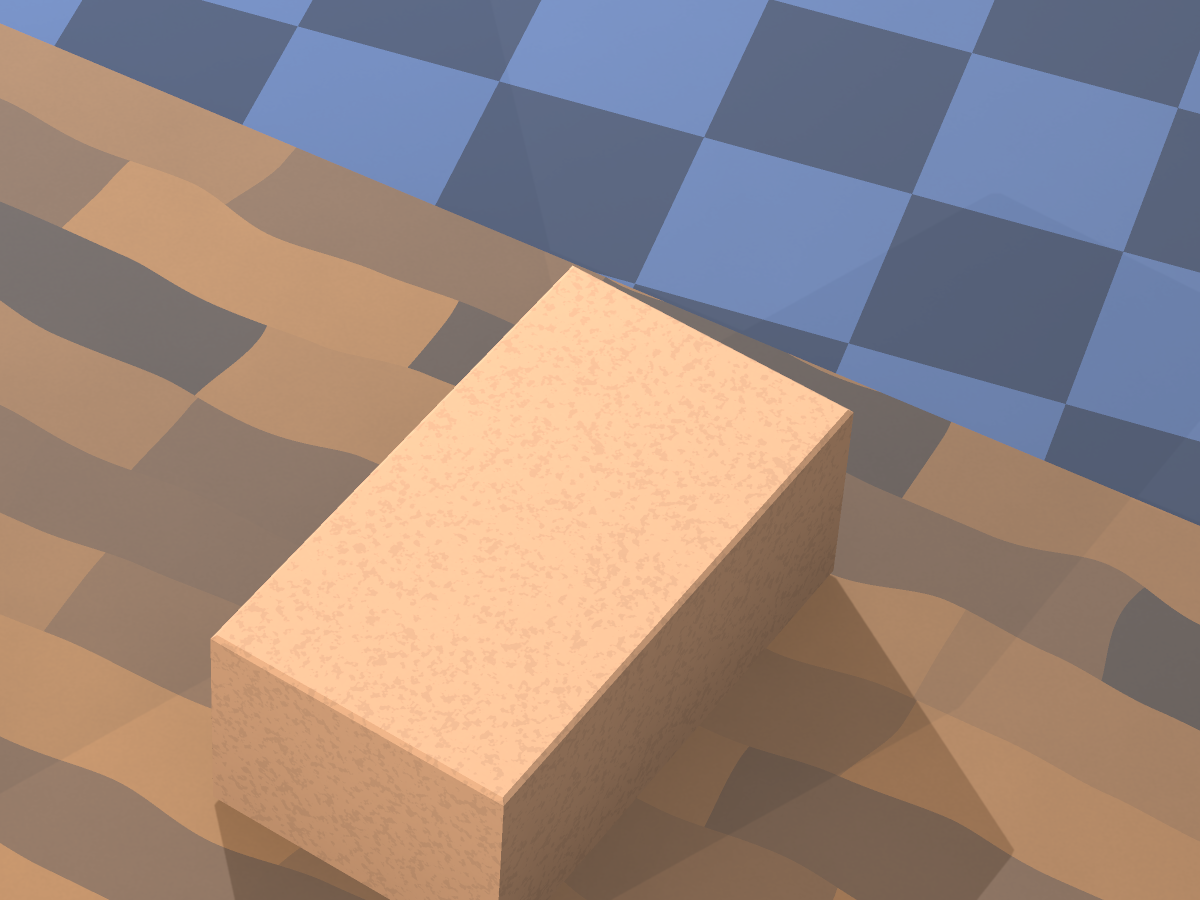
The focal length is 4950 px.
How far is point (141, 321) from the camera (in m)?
0.922
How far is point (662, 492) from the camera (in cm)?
84.2
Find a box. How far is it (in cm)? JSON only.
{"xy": [528, 603], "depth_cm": 82.4}
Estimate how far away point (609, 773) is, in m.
0.834
